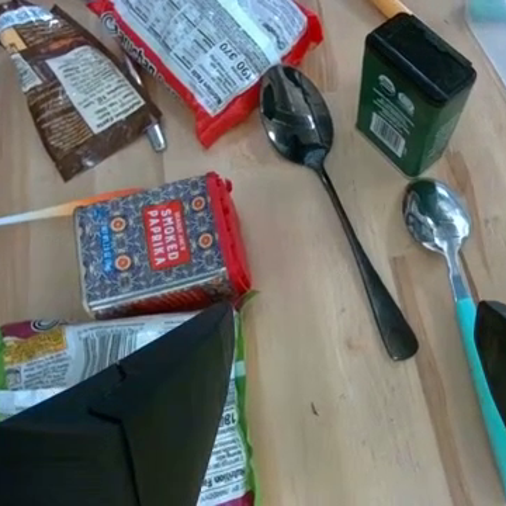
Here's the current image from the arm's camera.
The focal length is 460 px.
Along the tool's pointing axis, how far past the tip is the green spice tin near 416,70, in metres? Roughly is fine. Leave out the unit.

0.15

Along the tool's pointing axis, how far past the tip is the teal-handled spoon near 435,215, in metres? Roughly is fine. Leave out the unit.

0.18

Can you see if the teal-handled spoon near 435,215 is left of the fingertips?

no

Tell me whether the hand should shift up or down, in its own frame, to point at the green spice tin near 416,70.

up

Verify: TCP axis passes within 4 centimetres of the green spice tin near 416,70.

no

